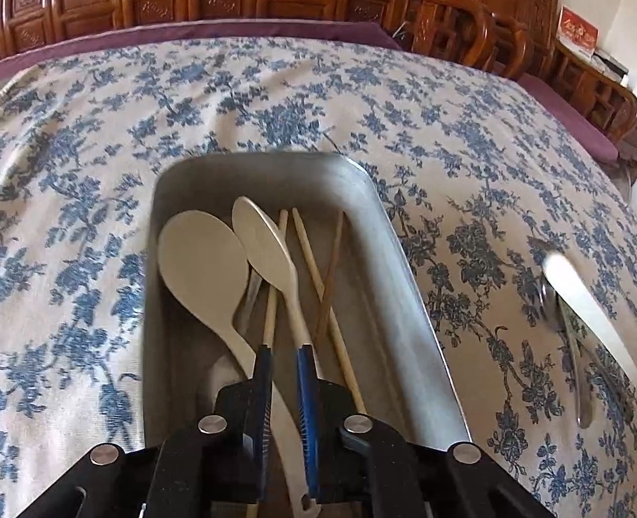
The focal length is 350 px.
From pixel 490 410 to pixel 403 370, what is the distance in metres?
0.070

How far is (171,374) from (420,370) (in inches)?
4.76

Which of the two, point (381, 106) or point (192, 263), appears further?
point (381, 106)

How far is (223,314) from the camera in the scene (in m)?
0.175

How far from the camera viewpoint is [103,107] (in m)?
0.309

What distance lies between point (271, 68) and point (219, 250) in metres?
0.321

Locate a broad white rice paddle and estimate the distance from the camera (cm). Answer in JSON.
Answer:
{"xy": [202, 269], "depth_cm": 17.8}

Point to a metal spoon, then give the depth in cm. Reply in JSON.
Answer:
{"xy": [571, 337], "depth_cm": 22.3}

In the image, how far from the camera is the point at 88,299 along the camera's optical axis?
0.178m

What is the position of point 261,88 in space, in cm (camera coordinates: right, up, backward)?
(-6.1, 19.4, -36.1)

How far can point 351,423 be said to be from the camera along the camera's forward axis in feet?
0.257

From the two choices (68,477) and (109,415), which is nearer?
(68,477)

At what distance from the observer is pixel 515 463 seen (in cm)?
16.1

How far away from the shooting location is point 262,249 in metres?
0.192

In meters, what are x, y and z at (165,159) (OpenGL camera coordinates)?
(-0.125, 0.083, -0.263)

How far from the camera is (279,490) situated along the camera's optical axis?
137mm

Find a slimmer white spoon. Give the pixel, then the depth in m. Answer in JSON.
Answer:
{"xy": [265, 245], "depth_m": 0.192}

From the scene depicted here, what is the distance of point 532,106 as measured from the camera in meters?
0.547

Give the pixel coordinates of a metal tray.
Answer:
(405, 256)

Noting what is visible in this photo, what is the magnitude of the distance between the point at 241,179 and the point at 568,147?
564 mm

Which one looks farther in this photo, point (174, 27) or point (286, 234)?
point (174, 27)
